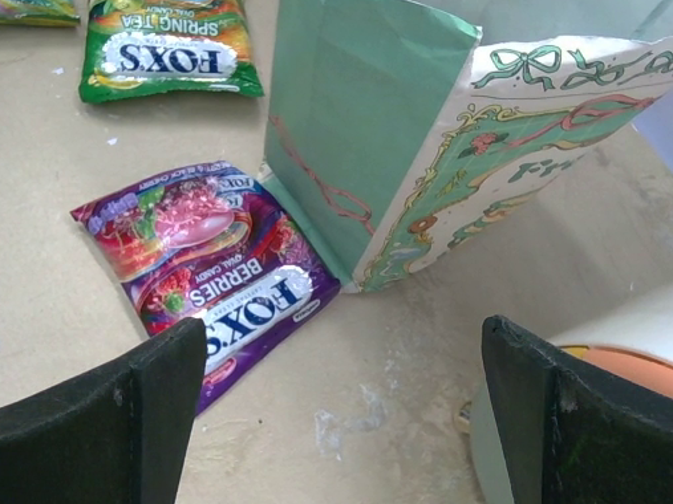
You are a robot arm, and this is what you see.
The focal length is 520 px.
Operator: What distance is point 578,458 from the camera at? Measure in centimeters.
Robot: That's 8.7 centimeters.
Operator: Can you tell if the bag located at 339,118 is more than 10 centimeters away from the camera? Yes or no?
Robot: Yes.
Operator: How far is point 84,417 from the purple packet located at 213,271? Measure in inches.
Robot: I'd say 10.7 inches.
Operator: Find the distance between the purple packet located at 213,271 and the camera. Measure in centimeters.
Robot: Roughly 35.1 centimeters.
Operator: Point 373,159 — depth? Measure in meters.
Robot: Estimated at 0.248 meters.
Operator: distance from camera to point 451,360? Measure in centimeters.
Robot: The depth is 40.7 centimeters.
